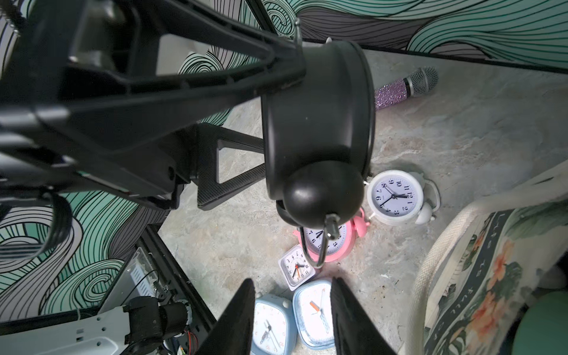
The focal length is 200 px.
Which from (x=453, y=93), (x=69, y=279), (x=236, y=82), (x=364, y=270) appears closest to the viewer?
(x=236, y=82)

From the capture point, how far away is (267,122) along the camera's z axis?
0.09 meters

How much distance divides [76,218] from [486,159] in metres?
0.91

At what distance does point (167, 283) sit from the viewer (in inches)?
20.97

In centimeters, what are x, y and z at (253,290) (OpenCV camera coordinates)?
(-1.6, 4.9, 9.1)

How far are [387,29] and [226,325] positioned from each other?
1.929ft

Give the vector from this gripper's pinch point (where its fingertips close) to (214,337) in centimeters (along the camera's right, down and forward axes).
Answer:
(-2.4, -0.3, -3.2)

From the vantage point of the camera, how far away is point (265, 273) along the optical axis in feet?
1.42

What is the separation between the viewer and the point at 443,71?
410mm

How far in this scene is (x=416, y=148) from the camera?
0.39 metres

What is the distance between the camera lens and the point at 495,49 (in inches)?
14.62

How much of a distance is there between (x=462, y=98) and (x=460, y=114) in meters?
0.03

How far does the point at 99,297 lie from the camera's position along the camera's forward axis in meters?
0.64

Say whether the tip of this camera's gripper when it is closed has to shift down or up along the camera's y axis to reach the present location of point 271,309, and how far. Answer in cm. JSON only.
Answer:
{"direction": "down", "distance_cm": 18.0}

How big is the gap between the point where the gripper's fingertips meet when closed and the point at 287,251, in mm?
343

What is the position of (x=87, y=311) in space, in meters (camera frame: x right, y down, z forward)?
(-0.632, 0.398, 0.624)

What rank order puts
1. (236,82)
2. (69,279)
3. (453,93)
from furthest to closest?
(69,279), (453,93), (236,82)

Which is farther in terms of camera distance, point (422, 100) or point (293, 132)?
point (422, 100)

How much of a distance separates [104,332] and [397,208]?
535 mm

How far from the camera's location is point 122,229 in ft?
1.98

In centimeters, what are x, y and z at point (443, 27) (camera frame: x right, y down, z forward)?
(30.3, -27.3, 39.2)

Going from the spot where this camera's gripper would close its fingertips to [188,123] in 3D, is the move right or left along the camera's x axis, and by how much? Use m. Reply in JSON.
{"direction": "left", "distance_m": 0.039}

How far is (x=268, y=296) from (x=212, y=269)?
191 millimetres

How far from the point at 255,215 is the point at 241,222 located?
4.3 cm

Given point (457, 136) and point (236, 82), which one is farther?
point (457, 136)

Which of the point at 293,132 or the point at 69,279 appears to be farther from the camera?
the point at 69,279

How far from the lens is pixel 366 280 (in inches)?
13.80
